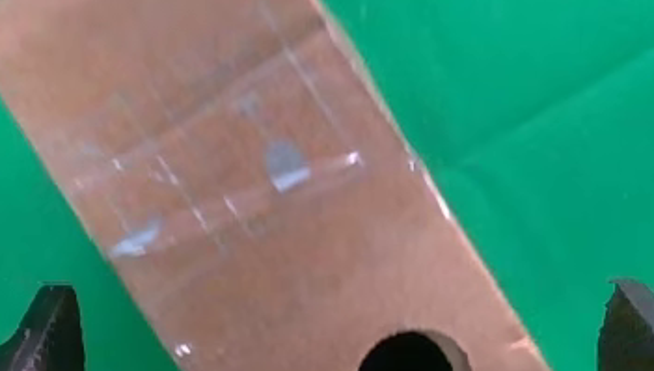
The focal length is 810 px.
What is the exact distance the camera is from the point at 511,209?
14.65 inches

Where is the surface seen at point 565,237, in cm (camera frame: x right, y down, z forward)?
(10.8, 2.5, 37.5)

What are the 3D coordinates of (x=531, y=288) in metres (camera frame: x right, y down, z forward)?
(0.093, 0.047, 0.373)

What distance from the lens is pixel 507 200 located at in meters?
0.372

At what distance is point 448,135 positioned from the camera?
368 mm

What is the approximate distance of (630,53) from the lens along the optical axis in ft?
1.241

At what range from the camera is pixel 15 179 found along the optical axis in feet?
1.111

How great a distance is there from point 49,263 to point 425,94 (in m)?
0.180

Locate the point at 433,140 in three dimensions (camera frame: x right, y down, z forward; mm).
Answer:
(47, -19, 367)

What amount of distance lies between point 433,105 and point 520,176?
52 millimetres

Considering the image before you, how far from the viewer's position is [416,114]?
36.5 cm

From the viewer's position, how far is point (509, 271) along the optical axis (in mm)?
372

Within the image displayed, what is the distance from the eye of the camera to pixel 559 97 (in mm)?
374

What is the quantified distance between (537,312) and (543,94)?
99 millimetres

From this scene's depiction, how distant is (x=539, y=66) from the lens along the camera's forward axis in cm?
37.2
